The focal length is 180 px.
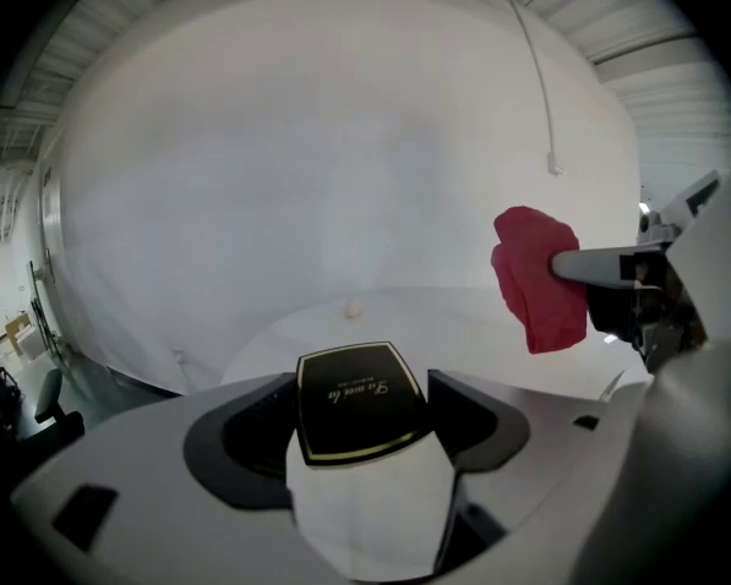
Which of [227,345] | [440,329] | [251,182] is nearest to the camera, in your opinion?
[440,329]

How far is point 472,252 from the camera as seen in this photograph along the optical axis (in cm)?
59.9

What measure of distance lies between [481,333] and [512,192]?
0.571m

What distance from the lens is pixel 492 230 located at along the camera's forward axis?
0.577 meters

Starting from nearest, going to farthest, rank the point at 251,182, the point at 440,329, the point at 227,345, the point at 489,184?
the point at 440,329, the point at 251,182, the point at 489,184, the point at 227,345

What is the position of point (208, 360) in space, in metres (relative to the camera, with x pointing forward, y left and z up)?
(0.661, 0.711, -0.318)

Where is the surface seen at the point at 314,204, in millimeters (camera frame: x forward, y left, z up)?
(500, 152, 260)

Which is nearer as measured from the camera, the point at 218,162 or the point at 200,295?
the point at 218,162

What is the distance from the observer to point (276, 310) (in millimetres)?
606

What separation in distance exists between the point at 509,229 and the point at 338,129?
54.8cm

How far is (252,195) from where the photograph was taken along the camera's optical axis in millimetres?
465

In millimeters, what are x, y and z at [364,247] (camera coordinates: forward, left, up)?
(562, 4, 140)

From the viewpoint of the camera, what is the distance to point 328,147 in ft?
1.455

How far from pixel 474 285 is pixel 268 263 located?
73.9 centimetres

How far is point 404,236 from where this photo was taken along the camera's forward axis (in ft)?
1.842

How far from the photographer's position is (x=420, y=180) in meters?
0.503

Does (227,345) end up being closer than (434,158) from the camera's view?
No

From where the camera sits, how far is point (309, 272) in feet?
1.875

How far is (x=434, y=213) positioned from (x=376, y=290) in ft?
1.025

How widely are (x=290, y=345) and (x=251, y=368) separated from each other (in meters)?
0.083

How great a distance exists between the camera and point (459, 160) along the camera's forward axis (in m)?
0.486

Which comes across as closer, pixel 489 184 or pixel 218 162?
pixel 218 162

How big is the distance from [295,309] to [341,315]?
25.7cm
